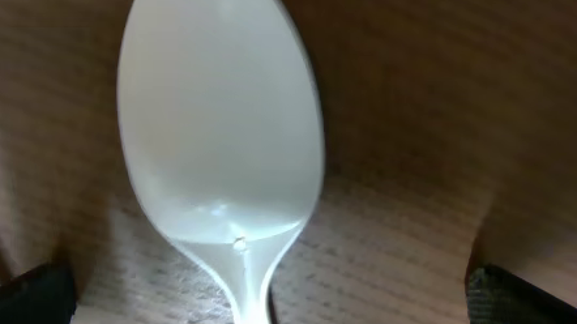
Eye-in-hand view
the surface at column 372, row 199 z distance from camera: 90 mm
d(the white plastic spoon located at column 223, row 124, the surface at column 490, row 170): 55 mm
3D distance between the surface at column 453, row 79 and the surface at column 15, row 26: 80 mm
